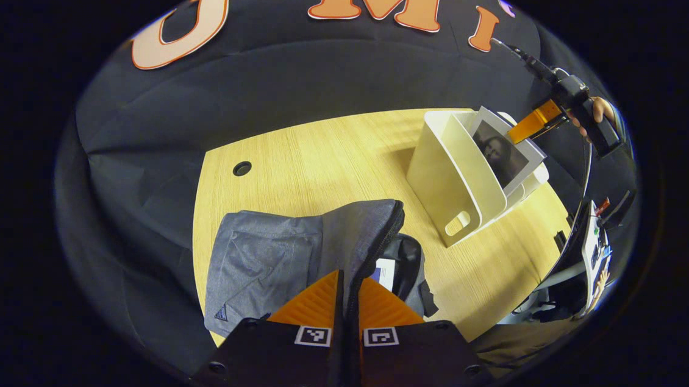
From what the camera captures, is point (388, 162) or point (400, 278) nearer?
point (400, 278)

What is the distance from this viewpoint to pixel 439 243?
1.230ft

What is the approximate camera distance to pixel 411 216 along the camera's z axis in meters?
0.415

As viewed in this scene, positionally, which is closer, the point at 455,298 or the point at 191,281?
the point at 455,298

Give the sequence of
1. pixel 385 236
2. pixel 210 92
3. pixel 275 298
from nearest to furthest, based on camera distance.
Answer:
1. pixel 385 236
2. pixel 275 298
3. pixel 210 92

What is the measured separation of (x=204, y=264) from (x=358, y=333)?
41.9cm

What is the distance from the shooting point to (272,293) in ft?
0.914

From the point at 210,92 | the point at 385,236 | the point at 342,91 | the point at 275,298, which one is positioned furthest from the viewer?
the point at 342,91

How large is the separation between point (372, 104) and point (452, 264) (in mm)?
581

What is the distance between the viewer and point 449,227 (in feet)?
1.245

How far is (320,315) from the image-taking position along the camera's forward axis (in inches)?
3.15

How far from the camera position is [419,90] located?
570 millimetres

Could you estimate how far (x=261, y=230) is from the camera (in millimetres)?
352

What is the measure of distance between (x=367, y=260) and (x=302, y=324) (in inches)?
2.73

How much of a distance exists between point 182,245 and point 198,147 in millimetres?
533

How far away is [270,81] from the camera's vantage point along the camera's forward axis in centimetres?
39.6

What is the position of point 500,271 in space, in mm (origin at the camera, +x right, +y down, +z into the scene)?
(383, 212, 323)

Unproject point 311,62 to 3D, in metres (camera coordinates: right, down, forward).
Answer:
(-0.082, -0.375, 0.380)

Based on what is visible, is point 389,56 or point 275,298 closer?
point 275,298

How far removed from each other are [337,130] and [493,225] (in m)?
0.551

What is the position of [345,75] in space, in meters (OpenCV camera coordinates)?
(0.003, -0.374, 0.450)

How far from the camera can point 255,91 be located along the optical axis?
1.331 ft

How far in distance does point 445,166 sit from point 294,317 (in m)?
0.337
